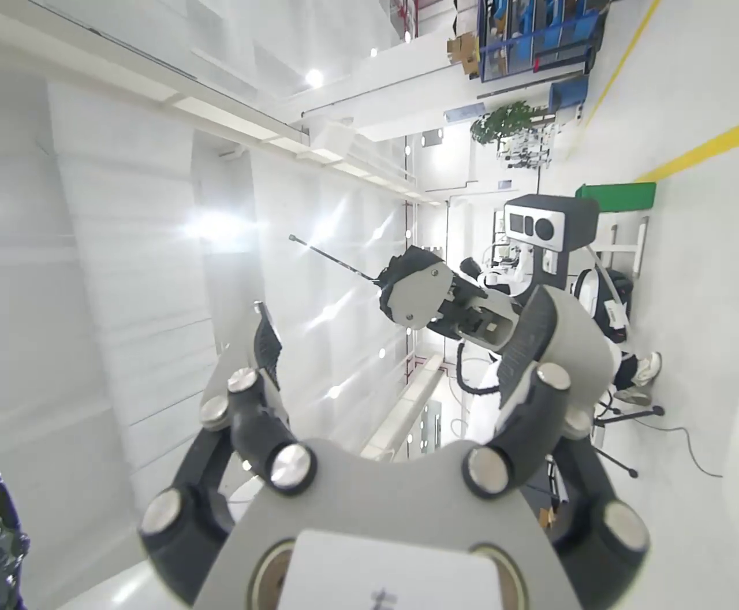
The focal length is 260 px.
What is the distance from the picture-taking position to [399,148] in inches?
304.83

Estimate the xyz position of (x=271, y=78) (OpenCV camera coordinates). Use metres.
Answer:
(-2.308, -3.967, 4.947)

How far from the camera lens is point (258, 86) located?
15.788 ft

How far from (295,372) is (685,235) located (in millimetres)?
6223

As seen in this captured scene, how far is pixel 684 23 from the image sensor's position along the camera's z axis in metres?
1.63

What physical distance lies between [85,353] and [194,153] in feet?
12.08

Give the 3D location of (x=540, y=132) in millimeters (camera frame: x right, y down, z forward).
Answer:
(2957, -3043, 5121)

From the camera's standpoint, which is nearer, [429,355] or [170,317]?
[170,317]

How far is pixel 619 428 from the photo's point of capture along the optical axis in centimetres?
223.4

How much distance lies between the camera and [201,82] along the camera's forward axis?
13.699ft

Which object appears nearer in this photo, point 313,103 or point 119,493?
point 119,493

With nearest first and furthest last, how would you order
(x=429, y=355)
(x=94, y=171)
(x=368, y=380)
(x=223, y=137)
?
(x=94, y=171) → (x=223, y=137) → (x=368, y=380) → (x=429, y=355)

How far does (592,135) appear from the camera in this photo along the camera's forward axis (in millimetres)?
3537

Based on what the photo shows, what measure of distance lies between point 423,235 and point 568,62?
5582 mm

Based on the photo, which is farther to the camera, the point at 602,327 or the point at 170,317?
the point at 170,317

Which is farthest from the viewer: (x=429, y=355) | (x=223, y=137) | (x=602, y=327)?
(x=429, y=355)

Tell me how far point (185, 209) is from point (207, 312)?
189.5cm

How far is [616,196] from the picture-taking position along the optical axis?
2.00m

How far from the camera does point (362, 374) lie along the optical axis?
23.821ft

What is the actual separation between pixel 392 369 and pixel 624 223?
6959mm

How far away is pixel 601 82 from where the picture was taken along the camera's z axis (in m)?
3.32

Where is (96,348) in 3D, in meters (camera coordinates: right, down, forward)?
(-4.558, 0.968, 3.973)

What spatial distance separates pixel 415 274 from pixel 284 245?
6.07m
